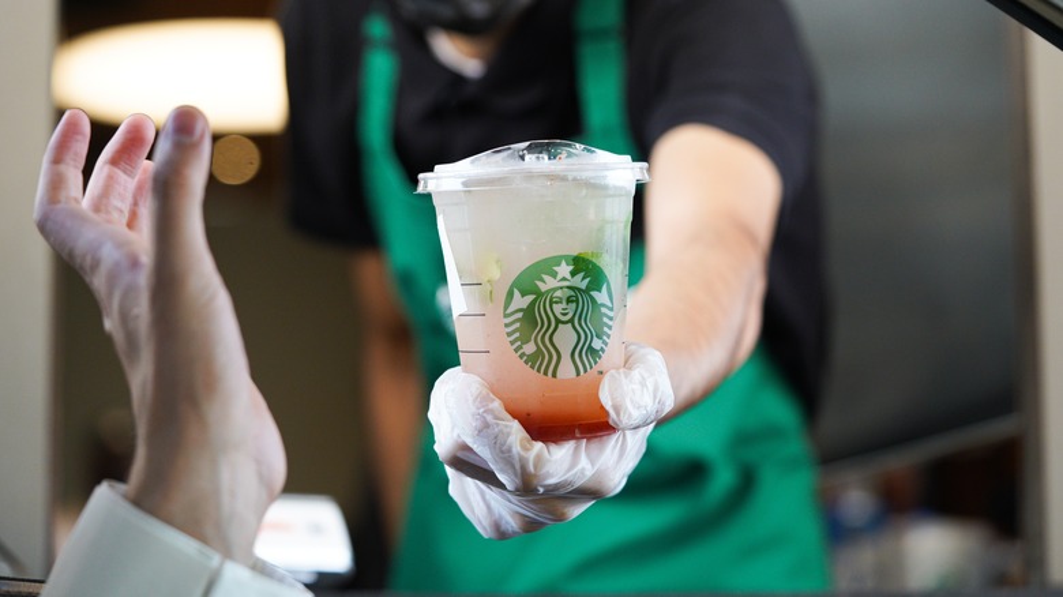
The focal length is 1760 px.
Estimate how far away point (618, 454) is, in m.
0.795
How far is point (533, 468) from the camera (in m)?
0.747
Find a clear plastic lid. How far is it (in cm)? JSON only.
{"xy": [532, 165], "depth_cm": 77.3}
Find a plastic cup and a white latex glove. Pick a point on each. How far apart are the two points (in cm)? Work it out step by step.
Plastic cup: pixel (540, 274), depth: about 74.3 cm
White latex glove: pixel (532, 466), depth: about 74.6 cm
Gap in the image plane: about 8.1 cm
Depth gap = 74.6 - 74.3 = 0.3 cm
Straight-line distance = sqrt(gap in the image plane^2 + depth gap^2) = sqrt(8.1^2 + 0.3^2) = 8.1 cm
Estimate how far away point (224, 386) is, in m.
0.738
